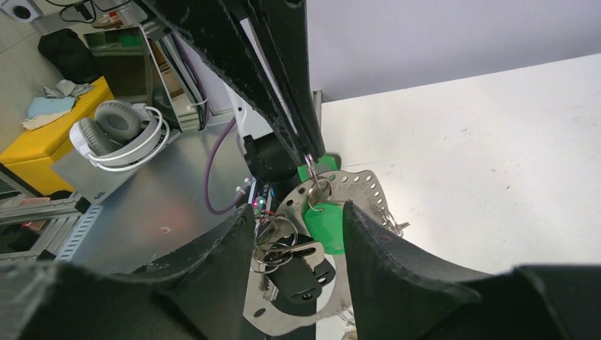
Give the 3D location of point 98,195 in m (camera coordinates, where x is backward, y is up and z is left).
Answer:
(-0.642, -0.049, 0.428)

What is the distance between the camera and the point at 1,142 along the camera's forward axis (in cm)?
201.7

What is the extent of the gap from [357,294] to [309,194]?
0.061 metres

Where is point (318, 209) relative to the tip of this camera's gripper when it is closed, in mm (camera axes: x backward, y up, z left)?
(-6, -1, -10)

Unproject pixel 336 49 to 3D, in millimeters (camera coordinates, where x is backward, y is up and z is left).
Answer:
(-668, 269, -77)

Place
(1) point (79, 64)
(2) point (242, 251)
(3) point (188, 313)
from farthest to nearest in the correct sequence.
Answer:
(1) point (79, 64) > (2) point (242, 251) > (3) point (188, 313)

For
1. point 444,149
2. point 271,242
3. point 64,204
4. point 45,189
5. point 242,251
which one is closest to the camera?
point 242,251

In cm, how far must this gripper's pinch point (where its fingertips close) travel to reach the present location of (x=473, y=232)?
33.7

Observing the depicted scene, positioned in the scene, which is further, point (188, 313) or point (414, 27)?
point (414, 27)

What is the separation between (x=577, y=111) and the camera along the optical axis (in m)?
0.488

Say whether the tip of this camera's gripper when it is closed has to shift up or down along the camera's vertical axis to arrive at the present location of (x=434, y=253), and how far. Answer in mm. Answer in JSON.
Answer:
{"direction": "down", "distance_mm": 86}

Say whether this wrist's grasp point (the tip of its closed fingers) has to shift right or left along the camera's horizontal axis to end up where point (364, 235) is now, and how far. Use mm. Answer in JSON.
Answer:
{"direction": "right", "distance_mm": 22}

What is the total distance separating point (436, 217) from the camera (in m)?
0.422

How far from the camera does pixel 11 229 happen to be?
0.663 metres

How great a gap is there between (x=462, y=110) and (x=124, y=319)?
2.046 ft

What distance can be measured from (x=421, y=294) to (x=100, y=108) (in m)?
0.851

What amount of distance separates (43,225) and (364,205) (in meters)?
0.760

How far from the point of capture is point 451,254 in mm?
380

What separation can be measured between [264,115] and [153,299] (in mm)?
85

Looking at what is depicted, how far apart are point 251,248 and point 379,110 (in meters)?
0.543

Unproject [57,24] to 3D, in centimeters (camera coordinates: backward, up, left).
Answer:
(-60.6, 29.6, 48.6)

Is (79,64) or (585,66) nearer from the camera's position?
(585,66)

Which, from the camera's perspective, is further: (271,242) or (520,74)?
(520,74)

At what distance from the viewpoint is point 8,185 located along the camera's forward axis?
218.6 centimetres

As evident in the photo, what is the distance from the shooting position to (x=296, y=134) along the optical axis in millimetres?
130

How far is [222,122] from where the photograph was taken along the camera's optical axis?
73.7cm

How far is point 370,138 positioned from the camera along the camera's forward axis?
56.9cm
